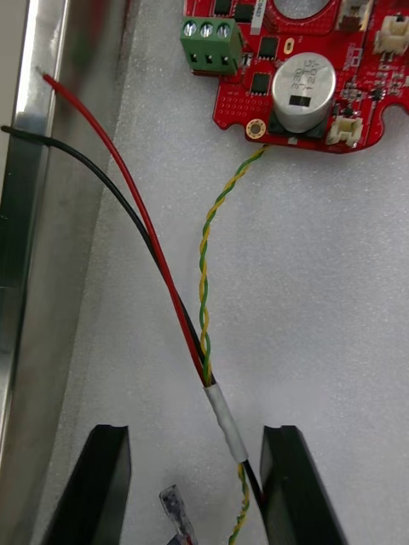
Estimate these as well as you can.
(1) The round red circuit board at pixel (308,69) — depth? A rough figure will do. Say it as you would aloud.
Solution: eight centimetres
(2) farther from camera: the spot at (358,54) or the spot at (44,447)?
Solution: the spot at (44,447)
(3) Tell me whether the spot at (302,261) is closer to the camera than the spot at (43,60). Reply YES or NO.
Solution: NO
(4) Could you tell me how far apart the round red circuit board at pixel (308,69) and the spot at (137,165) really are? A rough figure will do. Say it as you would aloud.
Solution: six centimetres
